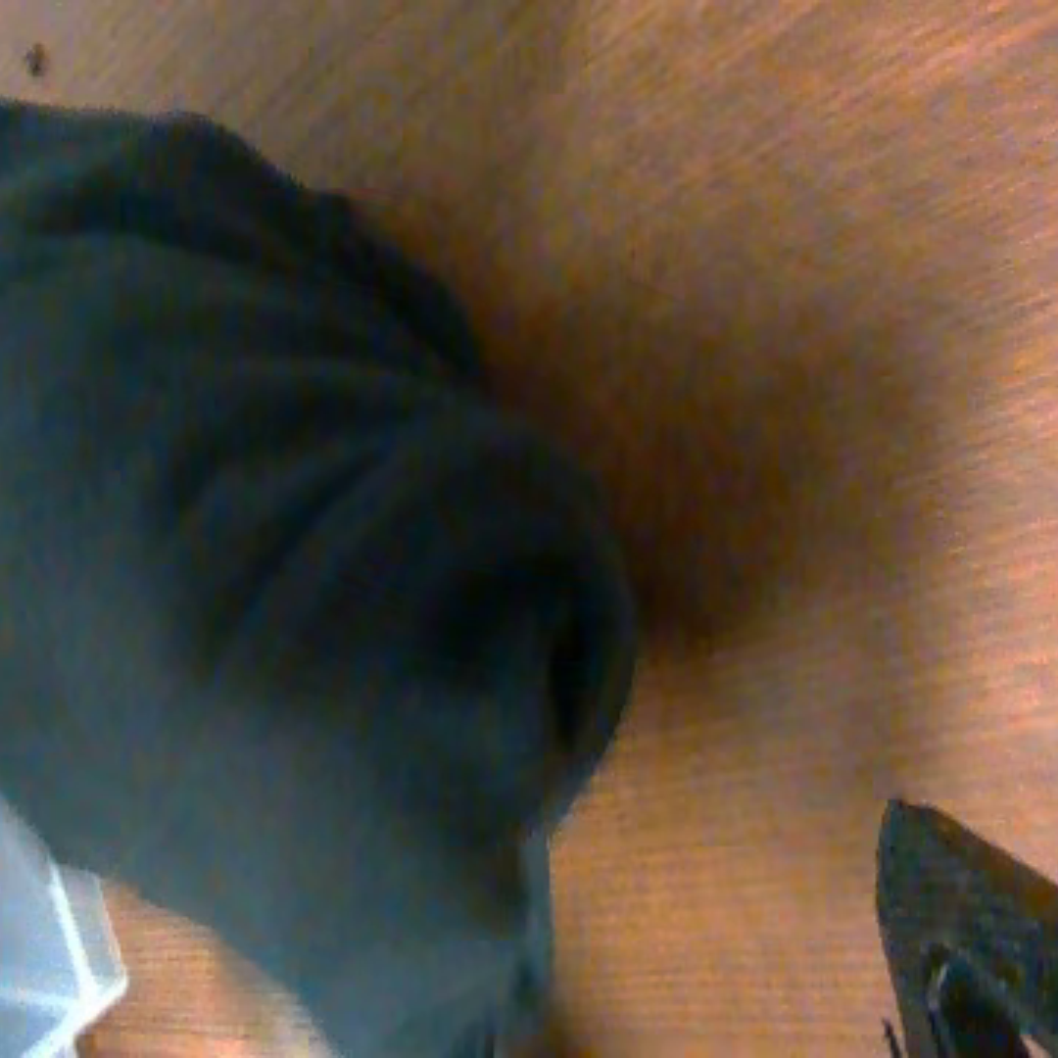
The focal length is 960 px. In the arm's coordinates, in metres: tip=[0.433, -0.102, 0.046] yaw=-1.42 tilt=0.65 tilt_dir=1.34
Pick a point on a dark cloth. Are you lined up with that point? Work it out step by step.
Dark cloth: pixel (242, 562)
Spot straight below the gripper: (392, 875)
Gap right in the image ≈ -0.015 m
Gap up in the image ≈ 0.031 m
Image right, in the arm's axes = (cos(yaw), sin(yaw)) = (cos(-1.42), sin(-1.42)) = (0.150, -0.989)
Image up, in the arm's axes = (-sin(yaw), cos(yaw)) = (0.989, 0.150)
Move = gap right · image right + gap up · image up = -0.015 · (0.150, -0.989) + 0.031 · (0.989, 0.150) = (0.028, 0.019) m
Target = tip + move = (0.433, -0.102) + (0.028, 0.019) = (0.461, -0.083) m
Distance to move = √(0.028² + 0.019²) = 0.034 m
Lined up (within 0.02 m)? 0.034 ≥ 0.02, so no
